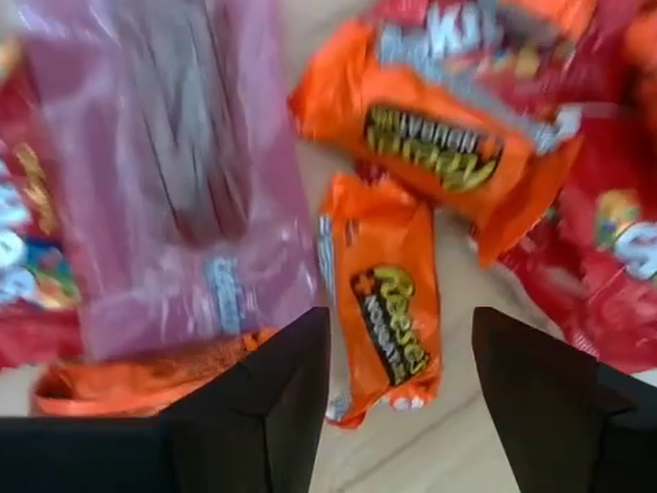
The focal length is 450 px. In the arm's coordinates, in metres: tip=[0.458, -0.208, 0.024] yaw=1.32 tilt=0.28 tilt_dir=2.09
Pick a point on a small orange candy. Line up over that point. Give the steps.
Small orange candy: pixel (383, 308)
Going straight down, the gripper lands at: (393, 319)
Error right in the image ≈ -0.003 m
Error up in the image ≈ 0.003 m
Image right, in the arm's axes = (cos(yaw), sin(yaw)) = (cos(1.32), sin(1.32)) = (0.248, 0.969)
Image up, in the arm's axes = (-sin(yaw), cos(yaw)) = (-0.969, 0.248)
Move = error right · image right + error up · image up = -0.003 · (0.248, 0.969) + 0.003 · (-0.969, 0.248) = (-0.004, -0.002) m
Goal = tip + move = (0.458, -0.208) + (-0.004, -0.002) = (0.454, -0.210) m
Length of the move = √((-0.004)² + (-0.002)²) = 0.004 m
Lined up before the move (within 0.02 m)? 0.004 < 0.02, so yes
